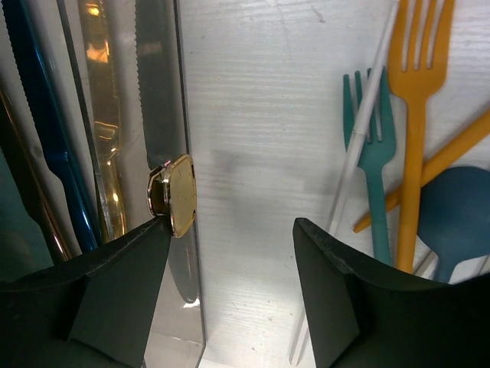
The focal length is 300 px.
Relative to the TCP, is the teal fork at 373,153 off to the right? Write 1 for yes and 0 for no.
1
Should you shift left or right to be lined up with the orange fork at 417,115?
The answer is right.
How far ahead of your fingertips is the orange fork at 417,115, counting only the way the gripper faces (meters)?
Estimated 0.026 meters.
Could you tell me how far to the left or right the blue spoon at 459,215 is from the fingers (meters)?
It's 0.107 meters to the right.
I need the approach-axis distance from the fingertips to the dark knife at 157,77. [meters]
It's 0.064 meters.
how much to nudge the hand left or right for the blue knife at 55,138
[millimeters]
118 millimeters to the left.
